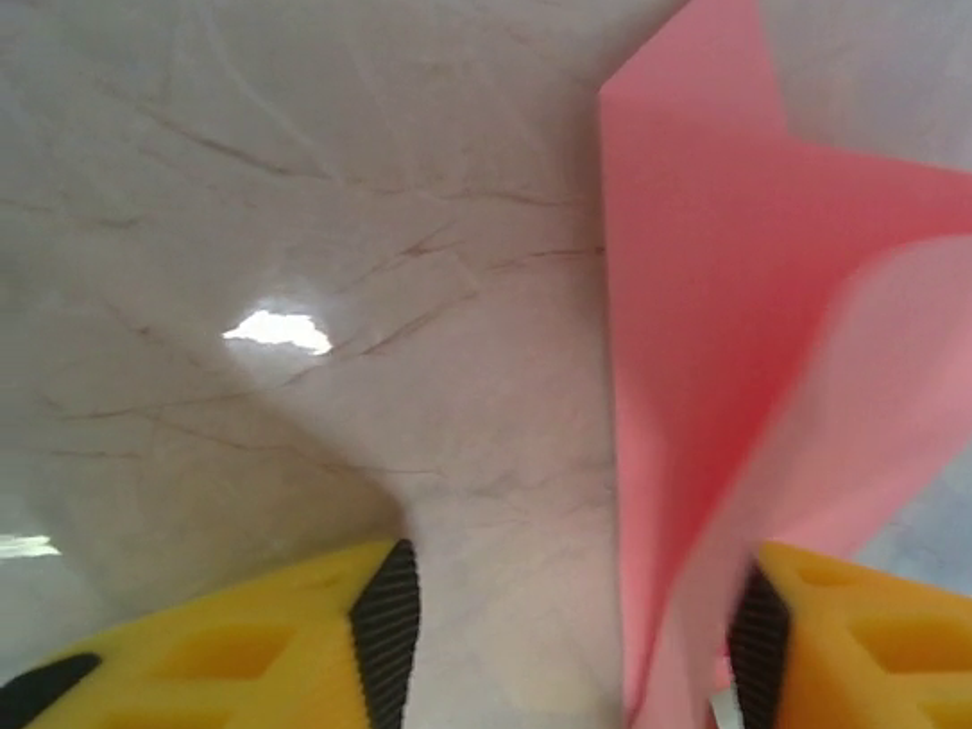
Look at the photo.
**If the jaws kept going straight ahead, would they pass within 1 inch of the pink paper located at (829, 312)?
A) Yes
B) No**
B

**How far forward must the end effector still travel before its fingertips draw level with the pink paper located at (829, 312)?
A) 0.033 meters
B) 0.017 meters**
A

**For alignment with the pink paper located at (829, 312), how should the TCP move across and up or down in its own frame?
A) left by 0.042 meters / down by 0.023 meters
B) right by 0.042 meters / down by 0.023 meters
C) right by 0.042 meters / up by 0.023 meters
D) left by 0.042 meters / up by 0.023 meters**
C

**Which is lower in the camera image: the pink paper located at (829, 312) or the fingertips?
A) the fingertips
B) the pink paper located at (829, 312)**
A

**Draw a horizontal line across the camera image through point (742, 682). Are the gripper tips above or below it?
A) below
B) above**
B

